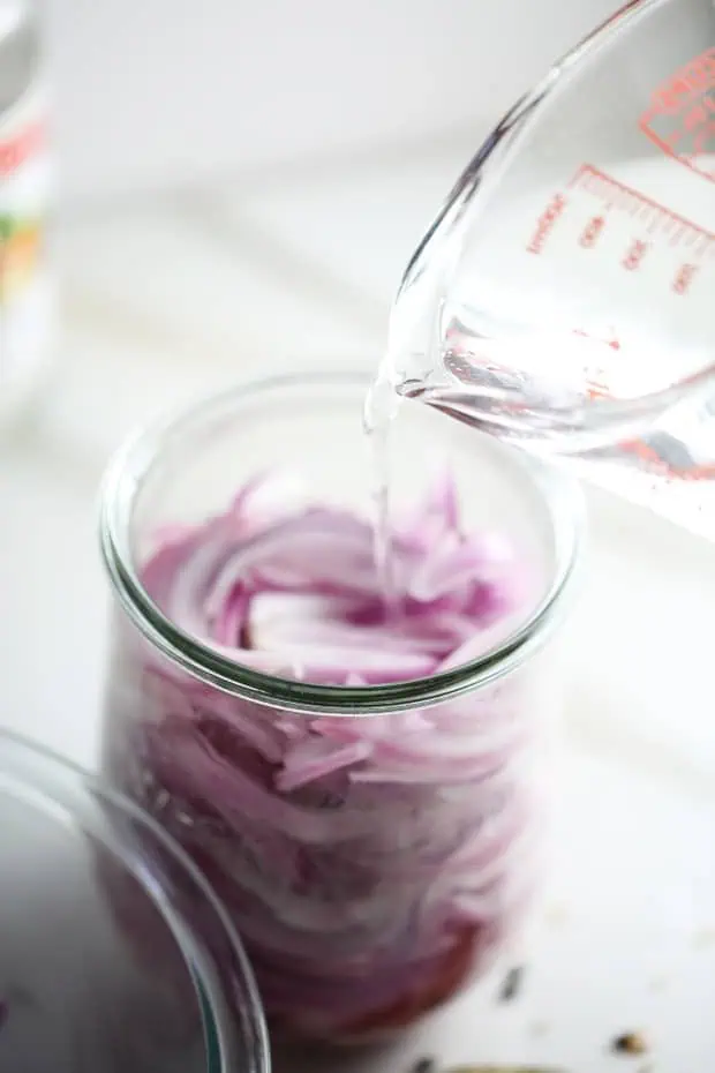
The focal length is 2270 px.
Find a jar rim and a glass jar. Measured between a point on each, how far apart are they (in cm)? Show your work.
Jar rim: pixel (296, 690), depth ≈ 47.5 cm
Glass jar: pixel (420, 747), depth ≈ 48.7 cm
Gap across the image ≈ 2.9 cm
Depth gap = 48.7 − 47.5 = 1.2 cm
Straight-line distance = √(gap across the image² + depth gap²) = √(2.9² + 1.2²) = 3.1 cm
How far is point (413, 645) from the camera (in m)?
0.523
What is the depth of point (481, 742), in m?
0.495
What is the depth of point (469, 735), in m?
0.493
